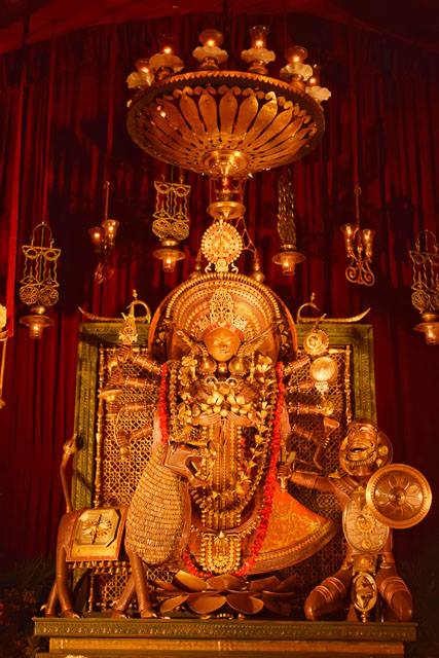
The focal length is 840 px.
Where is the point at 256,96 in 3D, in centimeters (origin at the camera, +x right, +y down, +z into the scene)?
(19, -119, 427)

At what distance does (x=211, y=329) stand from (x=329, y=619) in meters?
1.80

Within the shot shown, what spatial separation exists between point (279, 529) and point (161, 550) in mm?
784

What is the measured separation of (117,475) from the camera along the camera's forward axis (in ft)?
17.0

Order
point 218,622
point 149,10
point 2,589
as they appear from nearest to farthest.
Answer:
point 218,622 → point 2,589 → point 149,10

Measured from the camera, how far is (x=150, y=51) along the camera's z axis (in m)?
6.07

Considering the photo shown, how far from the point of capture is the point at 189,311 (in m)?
5.07

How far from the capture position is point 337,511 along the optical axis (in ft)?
16.8

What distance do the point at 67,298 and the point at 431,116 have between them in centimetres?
289

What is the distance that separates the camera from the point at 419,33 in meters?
5.93

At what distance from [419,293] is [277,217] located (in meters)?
1.13

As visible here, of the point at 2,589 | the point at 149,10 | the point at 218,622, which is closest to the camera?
the point at 218,622

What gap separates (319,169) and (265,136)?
1.47 m

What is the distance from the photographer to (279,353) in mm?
5059

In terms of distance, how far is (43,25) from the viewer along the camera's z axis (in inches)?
237

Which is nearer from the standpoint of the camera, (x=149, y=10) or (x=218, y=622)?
(x=218, y=622)

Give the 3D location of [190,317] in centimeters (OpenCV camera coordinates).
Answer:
(-17, -7, 506)

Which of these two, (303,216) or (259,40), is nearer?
(259,40)

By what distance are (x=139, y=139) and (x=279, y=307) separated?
4.26ft

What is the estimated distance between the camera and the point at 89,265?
5766mm

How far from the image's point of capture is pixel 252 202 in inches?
231

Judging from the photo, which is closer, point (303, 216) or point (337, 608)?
point (337, 608)

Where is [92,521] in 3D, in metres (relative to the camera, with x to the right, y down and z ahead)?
(-0.71, 1.08, 4.67)
